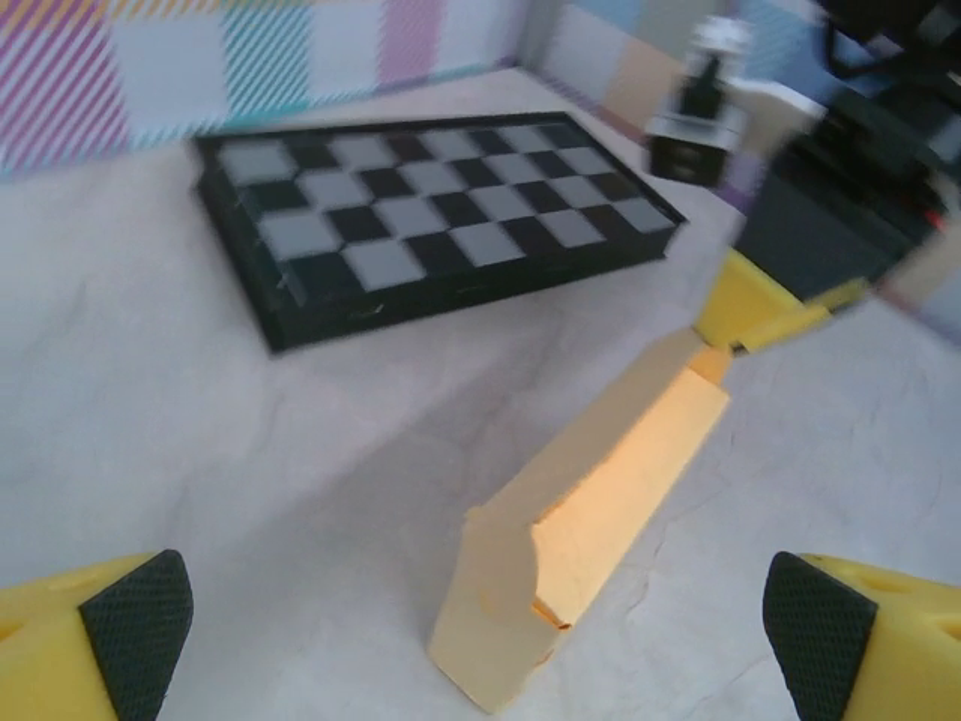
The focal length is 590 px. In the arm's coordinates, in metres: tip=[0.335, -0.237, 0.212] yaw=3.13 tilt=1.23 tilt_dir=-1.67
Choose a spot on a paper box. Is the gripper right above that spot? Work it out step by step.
Paper box: at (601, 503)
Where the gripper would land: below the picture
Gap right in the picture ≈ 0.063 m
Gap up in the picture ≈ 0.067 m
Picture right, in the arm's axes = (cos(yaw), sin(yaw)) = (cos(3.13), sin(3.13)) = (-1.000, 0.012)
Picture up, in the arm's axes = (-sin(yaw), cos(yaw)) = (-0.012, -1.000)
Move = gap right · picture right + gap up · picture up = 0.063 · (-1.000, 0.012) + 0.067 · (-0.012, -1.000) = (-0.064, -0.066) m
Goal = tip + move = (0.335, -0.237) + (-0.064, -0.066) = (0.271, -0.303) m
Length of the move = √((-0.064)² + (-0.066)²) = 0.092 m
Lined up (within 0.02 m)? 0.092 ≥ 0.02, so no
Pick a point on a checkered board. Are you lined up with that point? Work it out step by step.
Checkered board: at (436, 211)
Where the gripper would land: below the picture
Gap right in the picture ≈ 0.007 m
Gap up in the picture ≈ 0.333 m
Picture right, in the arm's axes = (cos(yaw), sin(yaw)) = (cos(3.13), sin(3.13)) = (-1.000, 0.012)
Picture up, in the arm's axes = (-sin(yaw), cos(yaw)) = (-0.012, -1.000)
Move = gap right · picture right + gap up · picture up = 0.007 · (-1.000, 0.012) + 0.333 · (-0.012, -1.000) = (-0.011, -0.333) m
Goal = tip + move = (0.335, -0.237) + (-0.011, -0.333) = (0.324, -0.570) m
Length of the move = √((-0.011)² + (-0.333)²) = 0.333 m
Lined up (within 0.02 m)? 0.333 ≥ 0.02, so no
